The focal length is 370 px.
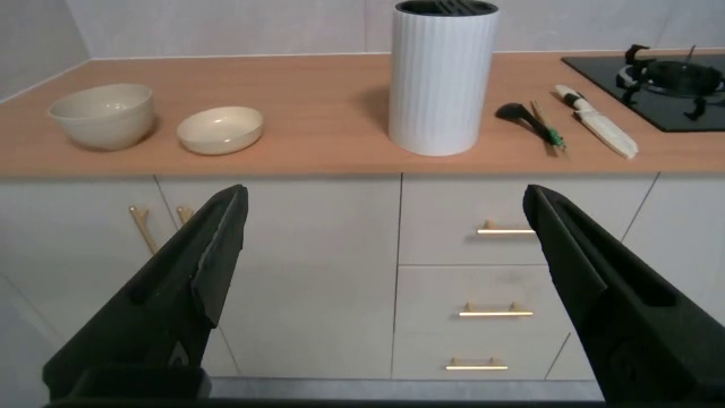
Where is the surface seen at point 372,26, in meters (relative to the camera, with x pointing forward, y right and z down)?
(0.929, 0.024, -0.449)

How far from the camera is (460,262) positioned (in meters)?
0.66

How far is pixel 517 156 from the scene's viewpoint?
53.0 centimetres

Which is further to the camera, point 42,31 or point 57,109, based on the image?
point 42,31

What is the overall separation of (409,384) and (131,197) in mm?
809

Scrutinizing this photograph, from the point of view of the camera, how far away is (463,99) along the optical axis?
0.48 m

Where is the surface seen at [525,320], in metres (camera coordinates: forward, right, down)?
(0.767, 0.337, 0.240)

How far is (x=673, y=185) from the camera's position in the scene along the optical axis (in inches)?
21.90

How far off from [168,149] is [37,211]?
0.881 ft

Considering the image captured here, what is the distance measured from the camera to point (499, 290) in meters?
0.71

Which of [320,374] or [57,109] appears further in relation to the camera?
[320,374]

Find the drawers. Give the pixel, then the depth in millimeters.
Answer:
[453, 215], 593 millimeters

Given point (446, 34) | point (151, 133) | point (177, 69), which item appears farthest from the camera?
point (177, 69)

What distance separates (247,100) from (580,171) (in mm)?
599

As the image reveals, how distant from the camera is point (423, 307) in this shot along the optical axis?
0.74 meters

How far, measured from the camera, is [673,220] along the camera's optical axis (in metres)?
0.60

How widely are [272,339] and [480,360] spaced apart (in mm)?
486

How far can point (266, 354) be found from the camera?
2.925ft
